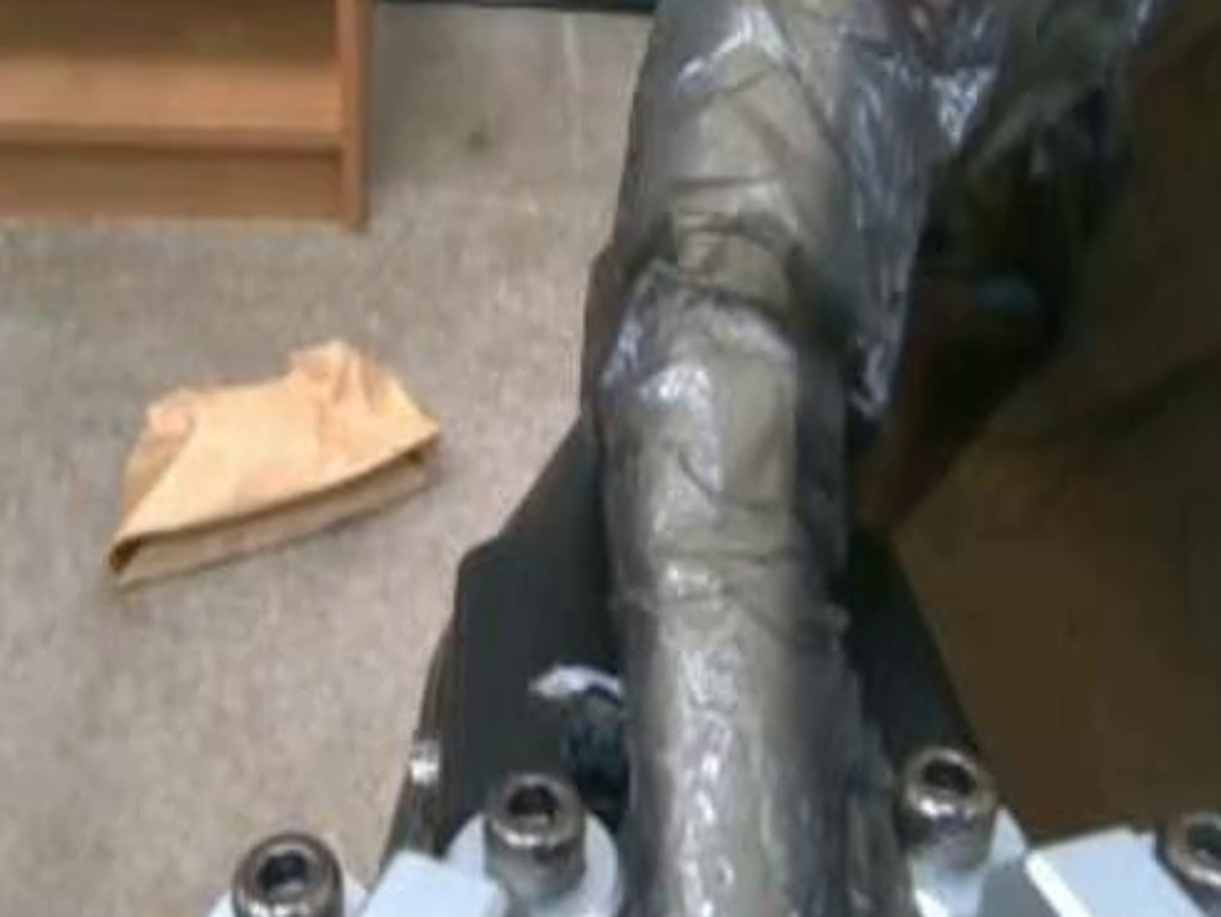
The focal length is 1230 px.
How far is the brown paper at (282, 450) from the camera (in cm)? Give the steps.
Real size ~ 17.8 cm
Edge pixels: (122, 502), (418, 406)
Size in the image = sqrt((418 - 122)**2 + (502 - 406)**2) = 311 px
Depth = focal length * real size / size in the image = 1230 * 17.8 / 311 = 70.4 cm
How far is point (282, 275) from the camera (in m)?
0.893
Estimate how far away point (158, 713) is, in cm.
66.0
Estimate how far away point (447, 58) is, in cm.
108.5
